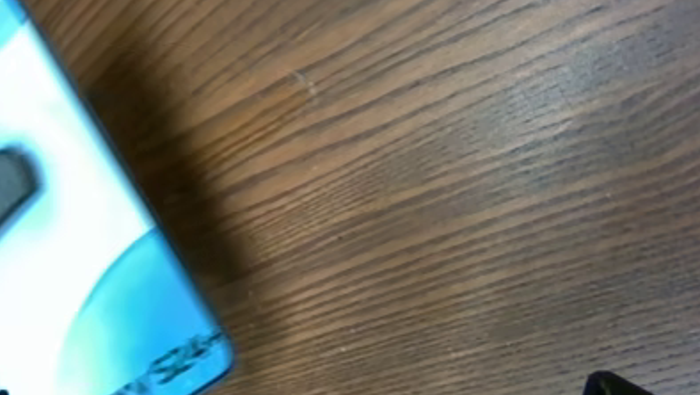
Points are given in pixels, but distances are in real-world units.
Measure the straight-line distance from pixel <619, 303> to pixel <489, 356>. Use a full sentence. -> A straight line from pixel <619, 303> to pixel <489, 356> would be 4.6 centimeters long.
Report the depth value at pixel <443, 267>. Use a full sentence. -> The distance between the camera and pixel <443, 267> comes out to 21.1 centimeters.
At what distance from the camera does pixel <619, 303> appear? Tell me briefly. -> From the lens, pixel <619, 303> is about 19.2 centimeters away.
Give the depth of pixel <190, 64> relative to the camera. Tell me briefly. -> The depth of pixel <190, 64> is 24.2 centimeters.
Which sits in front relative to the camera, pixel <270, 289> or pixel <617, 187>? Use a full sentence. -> For pixel <270, 289> versus pixel <617, 187>, closer to the camera is pixel <617, 187>.
